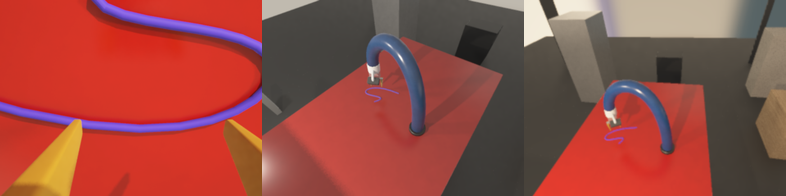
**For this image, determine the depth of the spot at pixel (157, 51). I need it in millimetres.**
163

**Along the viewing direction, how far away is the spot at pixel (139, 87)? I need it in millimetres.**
174

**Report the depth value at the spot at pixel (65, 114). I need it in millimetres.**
183

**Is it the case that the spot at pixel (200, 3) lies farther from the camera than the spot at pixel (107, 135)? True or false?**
False.

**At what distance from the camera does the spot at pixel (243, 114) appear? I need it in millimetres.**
183

